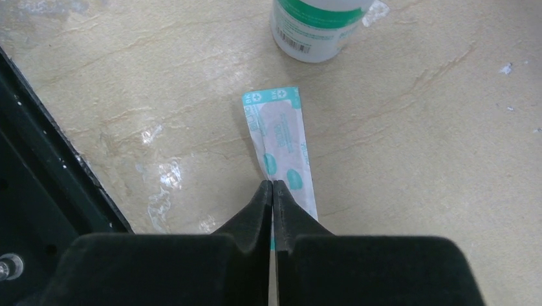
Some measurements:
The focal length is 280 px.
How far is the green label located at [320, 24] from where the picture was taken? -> 4.4in
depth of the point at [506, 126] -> 6.2in
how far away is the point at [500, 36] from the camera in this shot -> 6.2in
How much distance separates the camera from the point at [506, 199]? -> 6.2in
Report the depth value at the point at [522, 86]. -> 6.2in
